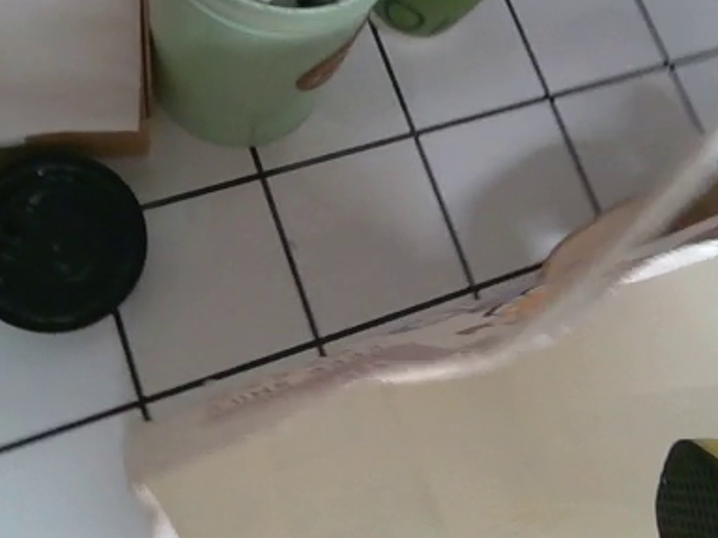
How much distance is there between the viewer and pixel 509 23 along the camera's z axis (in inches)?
19.22

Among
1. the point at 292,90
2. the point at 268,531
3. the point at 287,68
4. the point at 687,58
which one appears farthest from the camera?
the point at 687,58

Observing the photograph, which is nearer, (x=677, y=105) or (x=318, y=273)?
(x=318, y=273)

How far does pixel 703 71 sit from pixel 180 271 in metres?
0.387

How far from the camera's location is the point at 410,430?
0.405 metres

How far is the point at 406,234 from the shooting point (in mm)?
441

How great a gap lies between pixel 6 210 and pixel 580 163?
345 mm

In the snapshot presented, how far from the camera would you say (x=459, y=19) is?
43.9 cm

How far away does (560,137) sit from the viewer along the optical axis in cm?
48.2

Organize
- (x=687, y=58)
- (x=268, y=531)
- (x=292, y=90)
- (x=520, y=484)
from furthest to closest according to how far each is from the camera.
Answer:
1. (x=687, y=58)
2. (x=520, y=484)
3. (x=268, y=531)
4. (x=292, y=90)

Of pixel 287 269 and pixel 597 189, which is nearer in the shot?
pixel 287 269

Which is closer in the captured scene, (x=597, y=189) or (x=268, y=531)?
(x=268, y=531)

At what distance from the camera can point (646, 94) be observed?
0.508 metres

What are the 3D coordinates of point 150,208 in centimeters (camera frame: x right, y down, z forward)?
(-11.5, -3.3, 40.0)

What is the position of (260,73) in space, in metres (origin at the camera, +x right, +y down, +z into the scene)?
(-0.044, -0.088, 0.326)

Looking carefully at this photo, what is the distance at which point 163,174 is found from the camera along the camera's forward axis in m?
0.405

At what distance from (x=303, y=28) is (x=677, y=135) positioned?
322mm

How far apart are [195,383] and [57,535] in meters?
0.098

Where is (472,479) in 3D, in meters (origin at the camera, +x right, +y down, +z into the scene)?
(0.059, 0.111, 0.409)

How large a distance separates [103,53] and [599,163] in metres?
0.314

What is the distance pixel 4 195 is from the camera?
34.5 centimetres

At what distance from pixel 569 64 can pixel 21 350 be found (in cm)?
38.1

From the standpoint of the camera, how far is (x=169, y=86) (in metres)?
0.377
